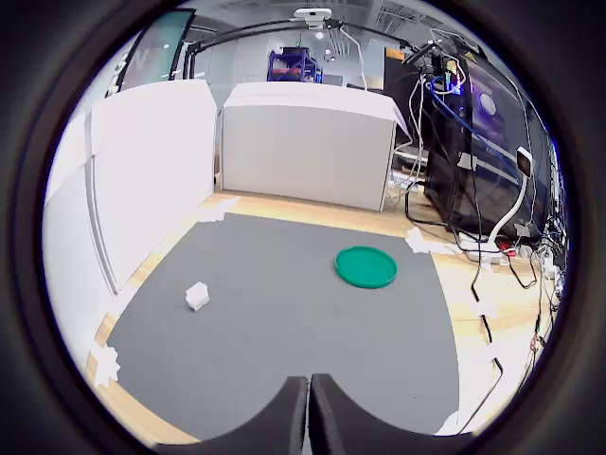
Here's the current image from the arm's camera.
How far is the spot at pixel x=258, y=395 from the spot at pixel x=439, y=159 (m)? Reply in plain English.

They're about 0.569 metres apart.

How far is the spot at pixel x=196, y=155 from the spot at pixel x=119, y=288 (m)? Reply in plain English.

They're about 0.291 metres apart.

How far is the spot at pixel x=306, y=39 from the spot at pixel x=392, y=105 (m)? Reply in plain English.

They're about 5.501 metres apart.

What is the depth value of the spot at pixel x=392, y=105 (m)? Reply in plain English.

Estimated at 0.443 metres.

Work out whether the spot at pixel x=196, y=155 or the spot at pixel x=306, y=39 is the more distant one. Reply in plain English.

It's the spot at pixel x=306, y=39.

How far into the scene is the spot at pixel x=258, y=395, counting from the camera (m)? Reply in plain English.

That's 0.183 metres.

What's the camera depth reading for the spot at pixel x=439, y=300 (m)? Reply in plain English.

The spot at pixel x=439, y=300 sits about 0.297 metres away.

